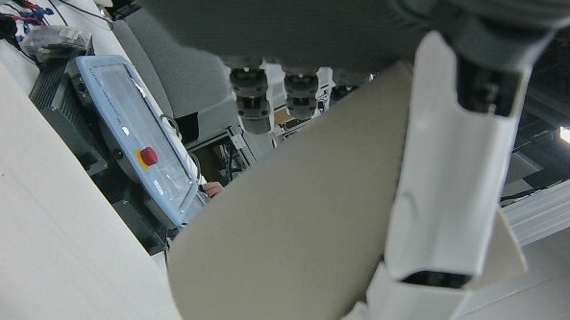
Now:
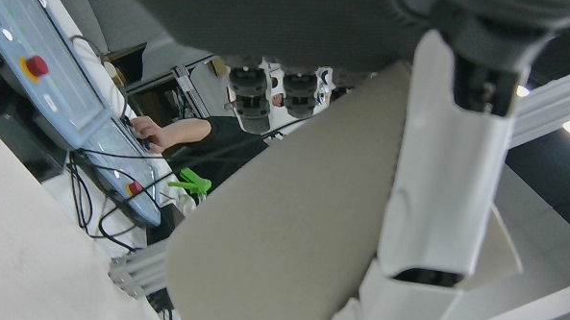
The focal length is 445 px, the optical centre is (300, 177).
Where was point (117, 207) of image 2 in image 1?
hidden
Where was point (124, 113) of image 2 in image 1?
[198, 181]
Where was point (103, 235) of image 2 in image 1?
hidden
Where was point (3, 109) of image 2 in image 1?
[121, 195]
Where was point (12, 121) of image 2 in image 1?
[128, 205]
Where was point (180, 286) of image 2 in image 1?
moved
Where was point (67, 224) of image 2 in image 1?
hidden
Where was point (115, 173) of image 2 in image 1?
hidden
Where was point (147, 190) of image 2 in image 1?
hidden
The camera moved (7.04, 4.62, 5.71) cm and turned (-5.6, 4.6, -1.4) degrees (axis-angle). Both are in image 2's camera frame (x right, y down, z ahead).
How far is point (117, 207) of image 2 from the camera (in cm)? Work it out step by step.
Same point in image 1: hidden, so can't triangulate
Depth: about 89.1 cm
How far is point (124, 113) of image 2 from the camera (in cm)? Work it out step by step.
Same point in image 1: (198, 181)
Lens distortion: small
With the camera's turn undone = (198, 181) rotated by (5.6, -4.6, 1.4) degrees = (160, 134)
Parallax in x = 160 - 124 = 36 px
Pixels from centre = 160 - 300 = -140 px
Depth = (focal length * move right - pixels from centre * move ahead) / parallax = (445 * 7.04 - (-140) * 5.71) / 36 = (3132.8 - (-799.4)) / 36 = 3932.2 / 36 = 109.2 cm
